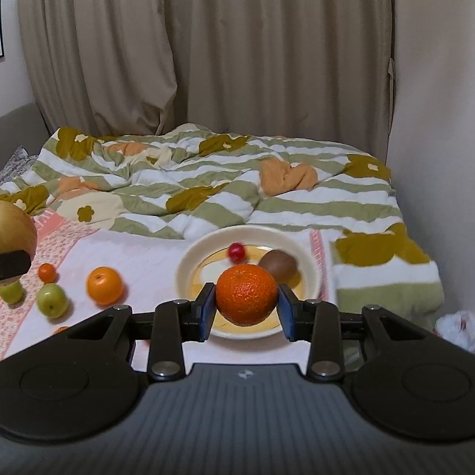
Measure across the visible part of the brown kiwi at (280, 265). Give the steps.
True span ≈ 4.9 cm
Edge pixels: (267, 252), (293, 277)
Apparent span = √((293 - 267)² + (277 - 252)²) = 36 px
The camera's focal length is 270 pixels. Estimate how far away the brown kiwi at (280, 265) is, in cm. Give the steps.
Depth = focal length · true span / apparent span = 270 · 4.9 / 36 = 36.8 cm
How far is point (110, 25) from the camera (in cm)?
101.7
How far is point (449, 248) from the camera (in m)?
0.685
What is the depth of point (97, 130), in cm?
143.5
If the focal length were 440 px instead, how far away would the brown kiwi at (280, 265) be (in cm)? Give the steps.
Depth = focal length · true span / apparent span = 440 · 4.9 / 36 = 59.9 cm
